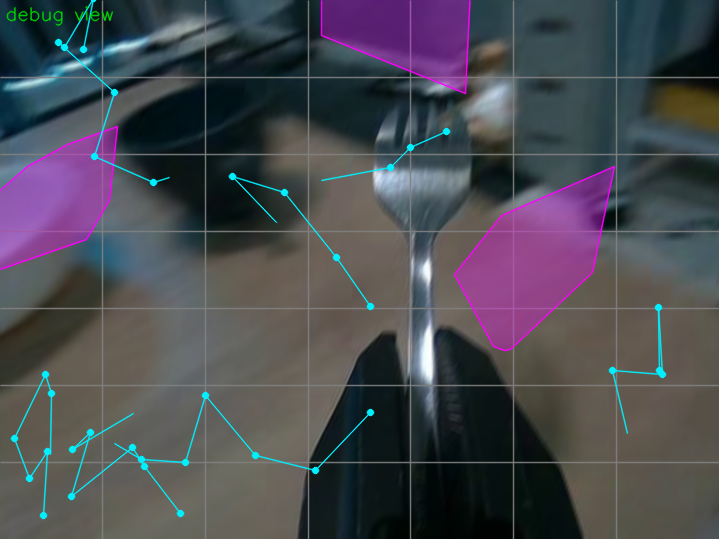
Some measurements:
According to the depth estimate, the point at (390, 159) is 14.4 centimeters from the camera.
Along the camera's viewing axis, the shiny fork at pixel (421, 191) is 13.4 centimeters out.
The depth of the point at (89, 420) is 22.0 centimeters.
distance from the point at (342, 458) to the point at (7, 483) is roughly 19.6 centimeters
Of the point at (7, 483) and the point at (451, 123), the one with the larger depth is the point at (7, 483).
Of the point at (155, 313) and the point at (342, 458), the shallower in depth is the point at (342, 458).
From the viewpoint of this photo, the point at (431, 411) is 8.7 centimeters away.
